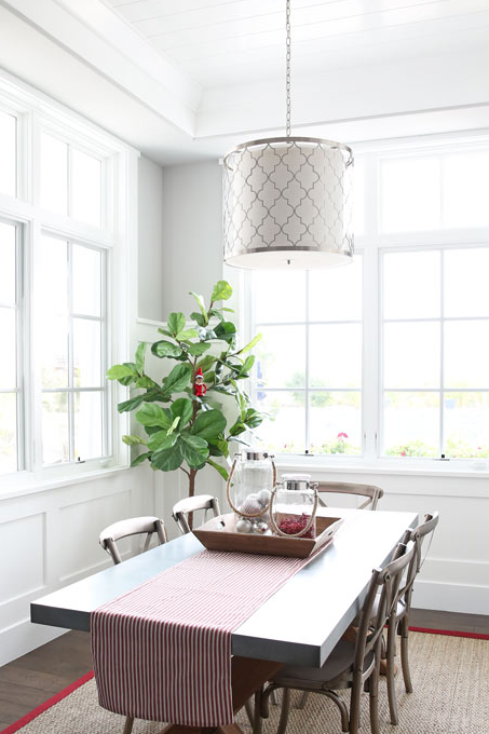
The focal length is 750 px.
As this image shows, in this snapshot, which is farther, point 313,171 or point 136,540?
point 136,540

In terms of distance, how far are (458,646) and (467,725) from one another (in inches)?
35.6

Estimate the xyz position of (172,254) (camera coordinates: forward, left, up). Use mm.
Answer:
(5144, 493, 761)

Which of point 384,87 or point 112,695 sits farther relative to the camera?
point 384,87

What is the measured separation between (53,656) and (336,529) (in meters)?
1.65

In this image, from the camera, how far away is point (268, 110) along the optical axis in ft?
14.7

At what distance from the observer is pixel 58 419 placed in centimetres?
406

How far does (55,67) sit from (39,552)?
2333 mm

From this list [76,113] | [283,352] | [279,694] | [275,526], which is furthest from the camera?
[283,352]

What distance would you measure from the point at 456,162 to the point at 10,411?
2.99 m

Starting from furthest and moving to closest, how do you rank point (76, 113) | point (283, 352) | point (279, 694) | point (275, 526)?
point (283, 352), point (76, 113), point (279, 694), point (275, 526)

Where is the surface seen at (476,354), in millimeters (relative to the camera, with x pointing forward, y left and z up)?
(4533, -1379, 69)

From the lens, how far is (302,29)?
3767 mm

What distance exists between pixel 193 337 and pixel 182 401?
39 cm

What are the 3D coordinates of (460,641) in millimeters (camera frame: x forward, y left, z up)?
(3824, -1107, -1411)

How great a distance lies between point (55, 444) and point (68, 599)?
204 centimetres

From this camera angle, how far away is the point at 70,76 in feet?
11.9

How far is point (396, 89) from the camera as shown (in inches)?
166

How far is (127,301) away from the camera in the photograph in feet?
15.2

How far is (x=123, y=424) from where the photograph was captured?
15.1ft

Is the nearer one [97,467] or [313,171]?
[313,171]

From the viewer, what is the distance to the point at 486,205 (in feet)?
15.0

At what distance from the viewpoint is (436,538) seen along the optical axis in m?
4.42
